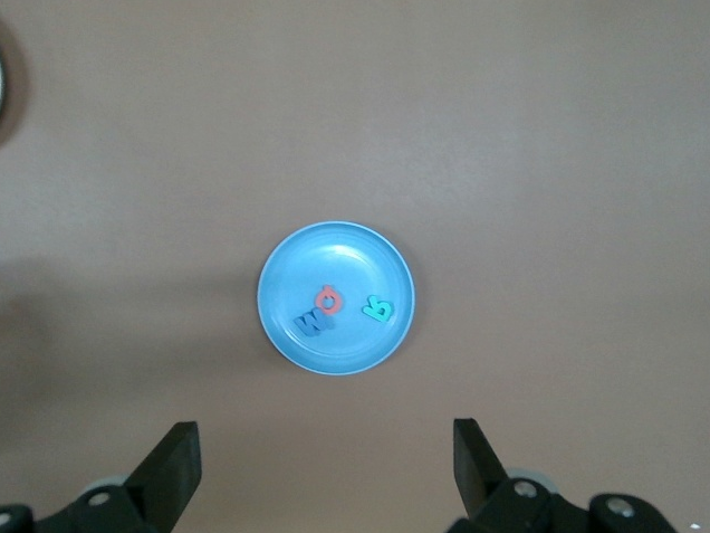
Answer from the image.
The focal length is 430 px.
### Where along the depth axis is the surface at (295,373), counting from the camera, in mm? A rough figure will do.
579 mm.

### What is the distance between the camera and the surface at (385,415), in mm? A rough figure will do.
587 mm.

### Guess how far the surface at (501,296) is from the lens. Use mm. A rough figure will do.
569 mm.

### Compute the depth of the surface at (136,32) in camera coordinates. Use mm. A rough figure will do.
530 mm.

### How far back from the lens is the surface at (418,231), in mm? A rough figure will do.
559 mm.

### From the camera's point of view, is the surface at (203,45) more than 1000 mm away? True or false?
False.

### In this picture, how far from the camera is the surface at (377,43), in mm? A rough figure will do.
533 mm.

